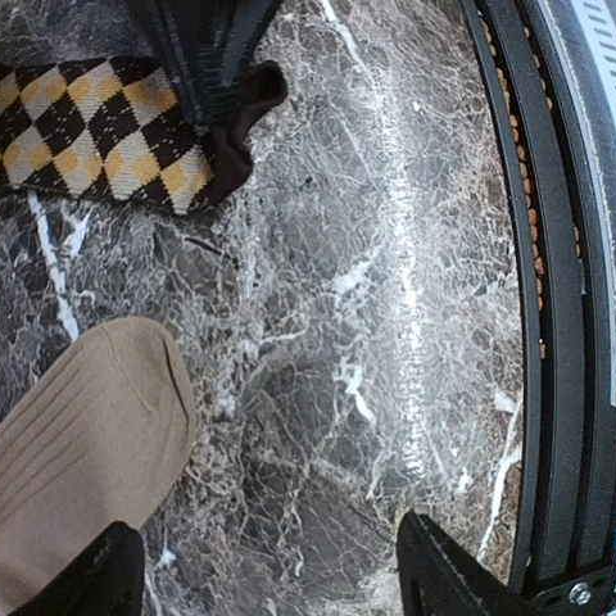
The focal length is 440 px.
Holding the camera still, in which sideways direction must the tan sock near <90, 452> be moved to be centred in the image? Right.
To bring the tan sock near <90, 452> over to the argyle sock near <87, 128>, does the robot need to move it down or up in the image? Up.
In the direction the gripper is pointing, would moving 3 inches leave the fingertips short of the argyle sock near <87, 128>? Yep.
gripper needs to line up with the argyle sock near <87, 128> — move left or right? Left.
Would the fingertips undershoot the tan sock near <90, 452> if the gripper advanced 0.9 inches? Yep.
